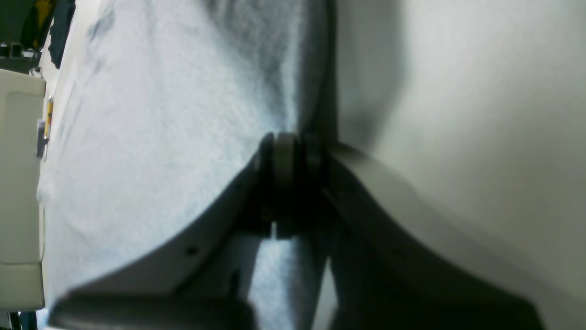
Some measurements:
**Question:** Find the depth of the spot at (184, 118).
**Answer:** 7.6 inches

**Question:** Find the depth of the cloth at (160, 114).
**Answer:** 8.6 inches

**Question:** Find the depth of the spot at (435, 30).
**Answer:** 3.7 inches

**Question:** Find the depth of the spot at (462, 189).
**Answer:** 3.4 inches

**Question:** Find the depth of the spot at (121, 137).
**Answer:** 11.0 inches

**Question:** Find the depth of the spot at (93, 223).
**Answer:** 12.5 inches

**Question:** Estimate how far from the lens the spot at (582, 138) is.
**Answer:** 2.7 inches

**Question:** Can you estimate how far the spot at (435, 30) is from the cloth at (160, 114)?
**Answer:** 8.3 inches

